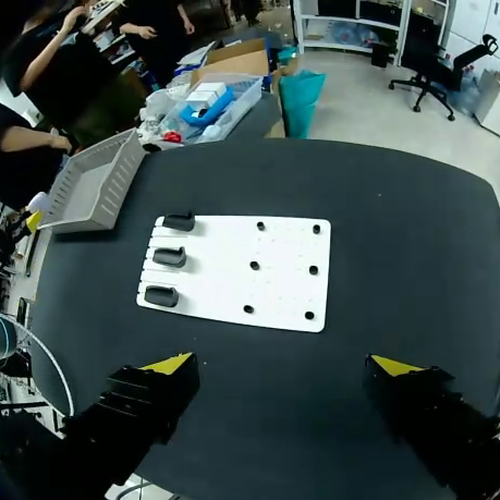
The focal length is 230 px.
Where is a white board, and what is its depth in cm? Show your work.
Location: (278, 277)
Edge pixels: (230, 323), (238, 216)
Size in pixels = sqrt((238 - 230)**2 + (323 - 216)**2) = 107 px
Physical size ~ 15.9 cm
Depth = focal length * physical size / size in pixels = 230 * 15.9 / 107 = 34.2 cm
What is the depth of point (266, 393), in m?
0.28
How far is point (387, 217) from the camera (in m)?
0.33
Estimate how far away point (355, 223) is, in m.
0.33
